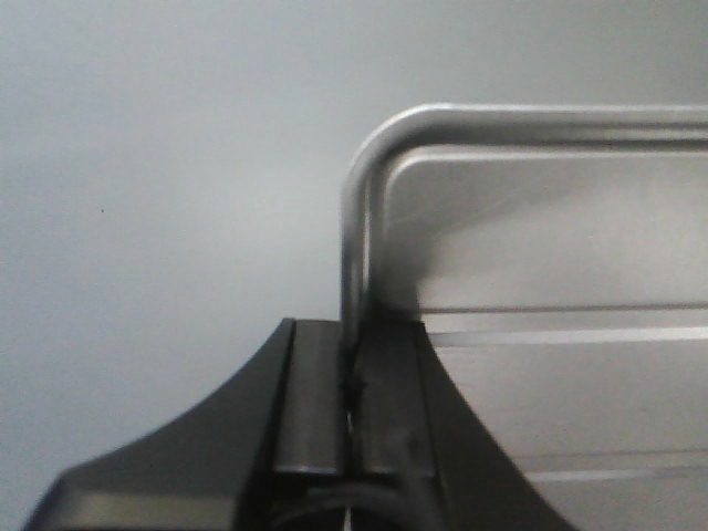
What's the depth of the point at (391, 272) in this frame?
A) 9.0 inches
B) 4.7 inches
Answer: B
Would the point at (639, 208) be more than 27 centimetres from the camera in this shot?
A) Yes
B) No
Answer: B
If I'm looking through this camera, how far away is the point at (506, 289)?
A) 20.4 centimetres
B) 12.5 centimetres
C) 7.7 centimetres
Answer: B
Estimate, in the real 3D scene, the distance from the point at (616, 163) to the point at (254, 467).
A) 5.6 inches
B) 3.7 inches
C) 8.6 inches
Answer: B
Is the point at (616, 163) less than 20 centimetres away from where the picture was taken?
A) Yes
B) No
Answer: A
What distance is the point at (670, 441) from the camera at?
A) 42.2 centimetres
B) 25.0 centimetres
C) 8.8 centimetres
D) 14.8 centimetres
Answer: D
